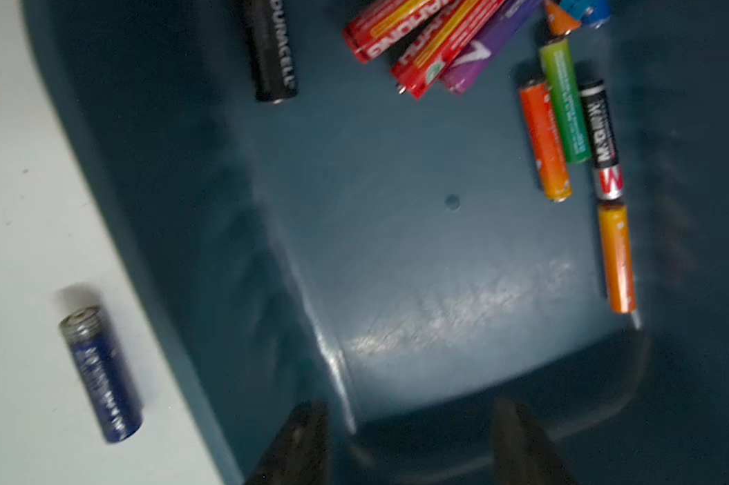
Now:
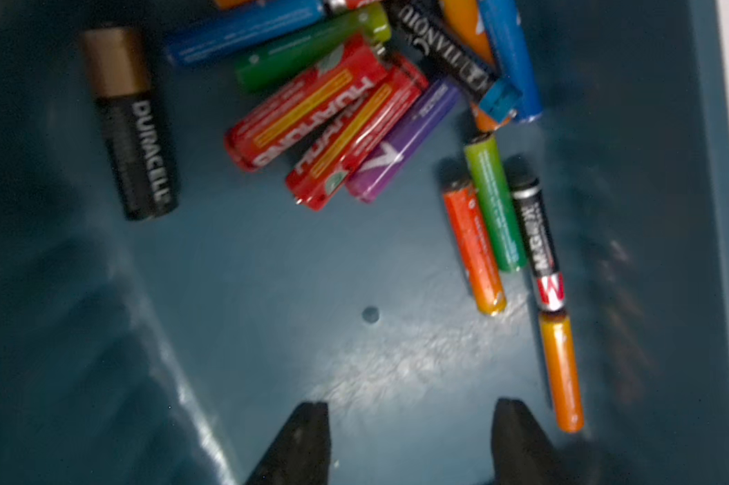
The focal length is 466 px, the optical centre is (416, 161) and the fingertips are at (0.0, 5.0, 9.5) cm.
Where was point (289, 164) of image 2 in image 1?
[394, 57]
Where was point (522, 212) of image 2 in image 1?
[589, 108]
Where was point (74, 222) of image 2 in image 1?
[215, 101]
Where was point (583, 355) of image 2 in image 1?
[637, 244]
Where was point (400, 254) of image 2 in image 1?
[481, 144]
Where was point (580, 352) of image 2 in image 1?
[634, 241]
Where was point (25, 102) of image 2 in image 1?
out of view
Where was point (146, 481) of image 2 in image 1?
[266, 336]
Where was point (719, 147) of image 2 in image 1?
out of view
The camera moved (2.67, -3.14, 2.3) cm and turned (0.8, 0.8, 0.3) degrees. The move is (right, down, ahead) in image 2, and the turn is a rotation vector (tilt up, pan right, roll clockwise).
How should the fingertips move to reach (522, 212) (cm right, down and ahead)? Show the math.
Match in image 1: (589, 108)
Lens distortion: small
With the camera's turn undone = (589, 108) rotated by (-0.8, -0.8, -0.3) degrees = (581, 114)
Disparity in y = 114 - 212 = -98 px
Pixels from centre = 114 - 161 = -47 px
Depth = (focal length · move down - pixels from centre · move ahead) / disparity = (466 · (-3.14) - (-47) · 2.3) / (-98) = (-1463.24 - (-108.1)) / (-98) = -1355.14 / (-98) = 13.8 cm
Right of the camera = (x - centre x) · depth / focal length = (522 - 416) · 13.8 / 466 = 3.1 cm
Down from the camera = (y - centre y) · depth / focal length = (212 - 161) · 13.8 / 466 = 1.5 cm
Offset = (right, down, depth) - fingertips = (3.1, 1.5, 13.8) - (0.0, 5.0, 9.5) = (3.1, -3.5, 4.3) cm
Between the fingers? no
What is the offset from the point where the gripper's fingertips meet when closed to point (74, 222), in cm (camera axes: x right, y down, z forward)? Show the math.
Match in image 1: (215, 101)
Lens distortion: small
With the camera's turn undone = (215, 101) rotated by (-0.8, -0.8, -0.3) degrees = (207, 108)
Disparity in x = 207 - 74 = 133 px
Pixels from centre = 207 - 416 = -209 px
Depth = (focal length · move right - pixels from centre · move ahead) / disparity = (466 · 2.67 - (-209) · 2.3) / 133 = (1244.22 - (-480.7)) / 133 = 1724.92 / 133 = 13.0 cm
Right of the camera = (x - centre x) · depth / focal length = (74 - 416) · 13.0 / 466 = -9.5 cm
Down from the camera = (y - centre y) · depth / focal length = (222 - 161) · 13.0 / 466 = 1.7 cm
Offset = (right, down, depth) - fingertips = (-9.5, 1.7, 13.0) - (0.0, 5.0, 9.5) = (-9.5, -3.3, 3.5) cm
Between the fingers? no
